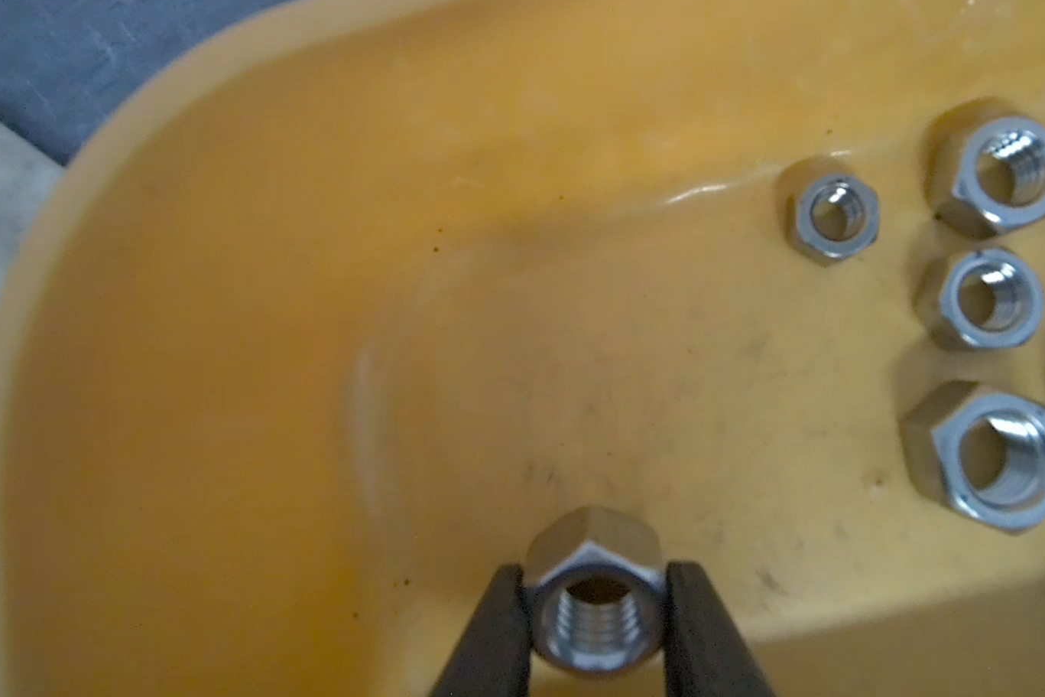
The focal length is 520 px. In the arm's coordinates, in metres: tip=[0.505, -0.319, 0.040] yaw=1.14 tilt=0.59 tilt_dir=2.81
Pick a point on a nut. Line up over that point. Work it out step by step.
Nut: pixel (988, 453)
Spot straight below the gripper: (589, 590)
Offset right in the picture: about 0.080 m
Offset up in the picture: about 0.022 m
Picture right, in the arm's axes = (cos(yaw), sin(yaw)) = (cos(1.14), sin(1.14)) = (0.418, 0.909)
Picture up, in the arm's axes = (-sin(yaw), cos(yaw)) = (-0.909, 0.418)
Move = offset right * picture right + offset up * picture up = 0.080 * (0.418, 0.909) + 0.022 * (-0.909, 0.418) = (0.013, 0.082) m
Goal = tip + move = (0.505, -0.319) + (0.013, 0.082) = (0.518, -0.237) m
Length of the move = sqrt(0.013^2 + 0.082^2) = 0.083 m
Already lined up (within 0.02 m)? 0.083 >= 0.02, so no
